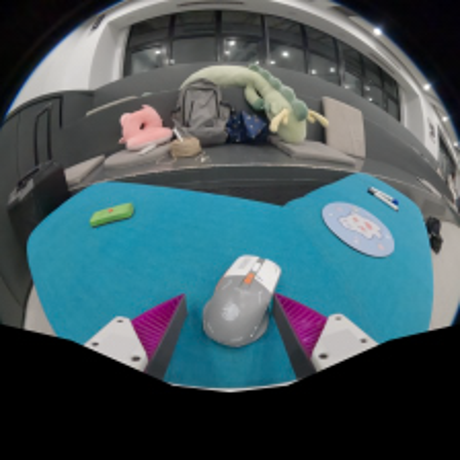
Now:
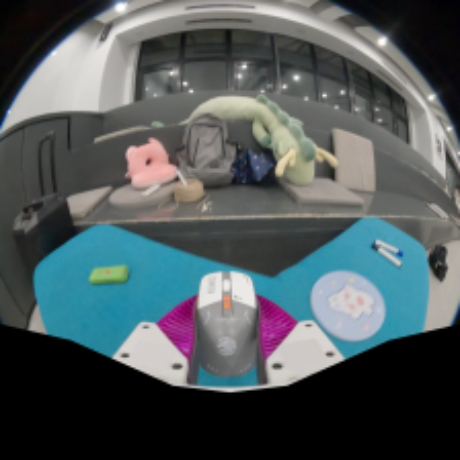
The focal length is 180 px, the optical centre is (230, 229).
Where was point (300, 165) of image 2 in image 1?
[293, 124]
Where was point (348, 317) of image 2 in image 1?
[361, 235]
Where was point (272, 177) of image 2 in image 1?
[265, 136]
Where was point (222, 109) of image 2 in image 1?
[215, 76]
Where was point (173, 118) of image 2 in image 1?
[165, 87]
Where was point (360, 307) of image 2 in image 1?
[370, 230]
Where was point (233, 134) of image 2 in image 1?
[226, 98]
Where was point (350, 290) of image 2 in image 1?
[357, 216]
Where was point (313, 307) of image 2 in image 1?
[327, 224]
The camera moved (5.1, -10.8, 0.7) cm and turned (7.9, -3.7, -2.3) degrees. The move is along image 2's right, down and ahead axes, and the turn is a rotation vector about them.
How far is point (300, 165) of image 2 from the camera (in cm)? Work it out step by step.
In image 1: (293, 124)
Lens distortion: too large to triangulate
Depth: about 85.9 cm
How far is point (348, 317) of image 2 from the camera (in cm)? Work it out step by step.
In image 1: (361, 235)
Lens distortion: too large to triangulate
Depth: about 25.9 cm
